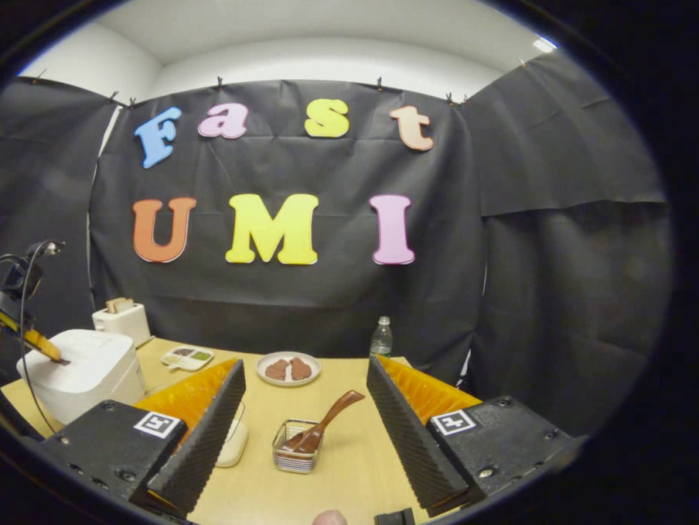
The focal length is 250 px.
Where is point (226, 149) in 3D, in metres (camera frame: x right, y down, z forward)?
(-0.488, -0.543, 0.835)

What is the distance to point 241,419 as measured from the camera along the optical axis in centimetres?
41.5

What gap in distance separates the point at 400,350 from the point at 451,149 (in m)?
1.048

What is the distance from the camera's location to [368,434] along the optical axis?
42.6 cm

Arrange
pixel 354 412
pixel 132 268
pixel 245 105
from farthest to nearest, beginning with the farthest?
pixel 245 105, pixel 132 268, pixel 354 412

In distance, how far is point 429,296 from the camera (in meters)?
0.987

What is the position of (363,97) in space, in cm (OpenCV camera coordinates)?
(11.1, -87.8, 92.4)

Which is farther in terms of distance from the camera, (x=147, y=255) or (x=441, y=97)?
(x=441, y=97)

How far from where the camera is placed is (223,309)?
84.7 cm

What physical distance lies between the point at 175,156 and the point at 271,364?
1.026 meters

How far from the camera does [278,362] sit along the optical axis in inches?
28.96

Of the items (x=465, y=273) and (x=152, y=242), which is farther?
(x=465, y=273)

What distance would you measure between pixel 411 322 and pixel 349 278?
1.133 ft

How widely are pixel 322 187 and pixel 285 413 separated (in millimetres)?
869

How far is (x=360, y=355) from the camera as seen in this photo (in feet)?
3.139

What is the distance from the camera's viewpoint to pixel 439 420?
7.0 centimetres

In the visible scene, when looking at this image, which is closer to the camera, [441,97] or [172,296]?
[172,296]

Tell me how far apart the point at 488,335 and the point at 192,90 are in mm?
1925

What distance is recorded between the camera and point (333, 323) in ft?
3.047

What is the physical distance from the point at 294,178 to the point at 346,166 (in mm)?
219

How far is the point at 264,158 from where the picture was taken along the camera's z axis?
2.857 ft

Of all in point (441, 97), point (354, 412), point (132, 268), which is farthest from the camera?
point (441, 97)

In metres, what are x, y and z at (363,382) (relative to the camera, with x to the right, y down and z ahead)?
(0.059, 0.410, 0.667)
